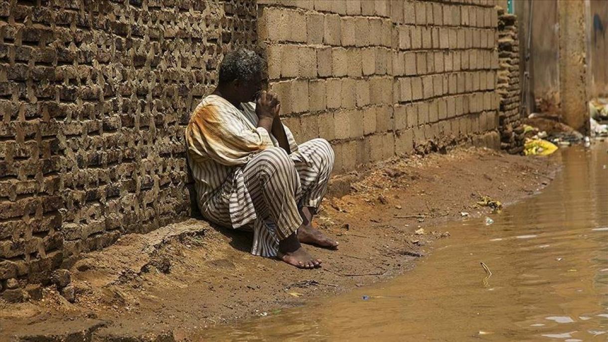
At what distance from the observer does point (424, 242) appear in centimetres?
821

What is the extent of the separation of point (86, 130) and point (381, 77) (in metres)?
5.15

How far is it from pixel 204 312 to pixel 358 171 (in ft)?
14.9

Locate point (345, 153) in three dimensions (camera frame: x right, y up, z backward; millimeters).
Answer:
(373, 154, -9617)

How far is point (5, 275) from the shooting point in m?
4.97

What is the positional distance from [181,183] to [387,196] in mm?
3334

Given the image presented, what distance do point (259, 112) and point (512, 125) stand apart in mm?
8790

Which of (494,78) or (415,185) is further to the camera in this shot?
(494,78)

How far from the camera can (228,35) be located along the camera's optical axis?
7488 mm

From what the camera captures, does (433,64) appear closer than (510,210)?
No

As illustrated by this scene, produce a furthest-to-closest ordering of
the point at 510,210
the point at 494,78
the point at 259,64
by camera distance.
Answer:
the point at 494,78 → the point at 510,210 → the point at 259,64

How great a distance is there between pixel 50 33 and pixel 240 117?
1790 millimetres

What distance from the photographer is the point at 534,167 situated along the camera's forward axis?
43.6 feet

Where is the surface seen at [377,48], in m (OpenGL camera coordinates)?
(0.71, 1.19, -10.37)

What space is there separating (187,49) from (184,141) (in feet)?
1.97

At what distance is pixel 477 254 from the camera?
7539 mm

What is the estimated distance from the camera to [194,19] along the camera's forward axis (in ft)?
23.0

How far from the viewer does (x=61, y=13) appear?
218 inches

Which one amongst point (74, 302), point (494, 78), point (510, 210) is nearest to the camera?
point (74, 302)

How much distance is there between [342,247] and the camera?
24.5 ft

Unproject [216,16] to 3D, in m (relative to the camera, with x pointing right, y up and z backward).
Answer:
(-0.60, 1.05, -7.31)

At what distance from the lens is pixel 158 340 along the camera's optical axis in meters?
4.80

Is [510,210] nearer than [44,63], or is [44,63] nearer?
[44,63]
